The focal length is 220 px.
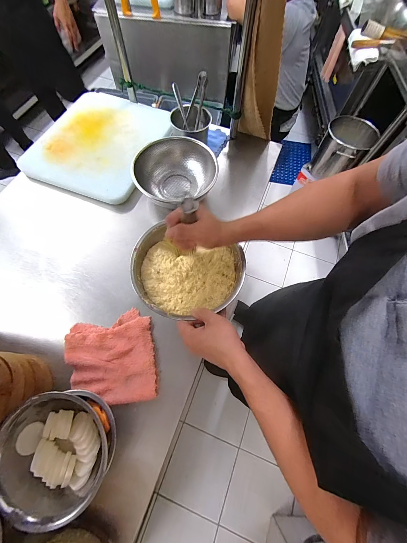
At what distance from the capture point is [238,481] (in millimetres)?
1116

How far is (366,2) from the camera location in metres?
1.29

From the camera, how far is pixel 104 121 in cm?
69.8

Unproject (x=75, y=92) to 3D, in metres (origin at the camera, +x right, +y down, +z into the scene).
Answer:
(-0.870, -1.216, 1.508)

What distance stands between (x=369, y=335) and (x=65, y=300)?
59.4cm

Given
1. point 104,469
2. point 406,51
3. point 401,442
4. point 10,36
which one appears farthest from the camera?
point 10,36

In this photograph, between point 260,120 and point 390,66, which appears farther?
point 390,66

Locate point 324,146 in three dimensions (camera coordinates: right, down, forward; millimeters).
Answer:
(678, -697, 1244)

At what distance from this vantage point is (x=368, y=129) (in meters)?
1.18

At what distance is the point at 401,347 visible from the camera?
0.18 m

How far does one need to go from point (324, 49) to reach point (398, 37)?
1.34 m

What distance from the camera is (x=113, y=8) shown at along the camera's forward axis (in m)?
0.59

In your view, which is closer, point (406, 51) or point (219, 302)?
point (219, 302)

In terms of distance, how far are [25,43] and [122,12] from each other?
2.141 feet

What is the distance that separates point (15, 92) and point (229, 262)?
1.92 meters

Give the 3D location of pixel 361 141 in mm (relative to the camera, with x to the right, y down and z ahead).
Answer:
(861, -710, 1215)

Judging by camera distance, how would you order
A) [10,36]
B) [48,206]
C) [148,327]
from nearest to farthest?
[148,327] → [48,206] → [10,36]

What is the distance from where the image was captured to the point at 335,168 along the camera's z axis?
3.978 feet

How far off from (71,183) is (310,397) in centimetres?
72.5

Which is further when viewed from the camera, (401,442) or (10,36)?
(10,36)

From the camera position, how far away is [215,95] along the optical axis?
1.28 metres

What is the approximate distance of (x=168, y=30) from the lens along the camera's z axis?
3.373 ft

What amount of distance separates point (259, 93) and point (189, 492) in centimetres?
163.8
